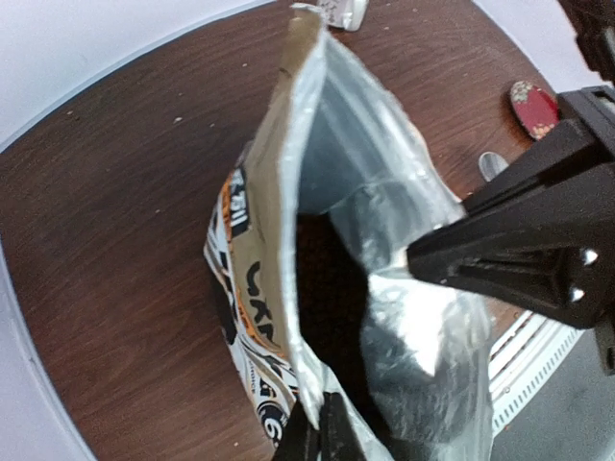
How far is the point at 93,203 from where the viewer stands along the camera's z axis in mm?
384

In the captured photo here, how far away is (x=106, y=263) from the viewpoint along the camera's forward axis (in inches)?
14.57

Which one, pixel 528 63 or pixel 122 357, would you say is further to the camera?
pixel 528 63

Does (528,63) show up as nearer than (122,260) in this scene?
No

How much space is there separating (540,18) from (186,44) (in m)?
0.78

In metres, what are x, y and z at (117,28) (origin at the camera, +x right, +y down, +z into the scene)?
(-0.329, -0.353, 0.389)

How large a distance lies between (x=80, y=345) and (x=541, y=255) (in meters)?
0.49

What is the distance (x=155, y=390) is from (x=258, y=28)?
1.926 ft

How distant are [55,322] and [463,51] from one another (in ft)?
2.78

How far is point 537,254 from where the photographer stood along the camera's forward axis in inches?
4.22

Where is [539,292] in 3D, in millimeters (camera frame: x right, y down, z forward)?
(84, 19, 100)

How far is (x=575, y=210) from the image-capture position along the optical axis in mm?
67

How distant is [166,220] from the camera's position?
393 millimetres

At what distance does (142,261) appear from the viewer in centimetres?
37.7

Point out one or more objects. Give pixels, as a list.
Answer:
- pet food [327, 288]

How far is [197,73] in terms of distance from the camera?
1.463 ft

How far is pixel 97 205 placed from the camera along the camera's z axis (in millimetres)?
384

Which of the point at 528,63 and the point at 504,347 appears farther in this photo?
the point at 528,63
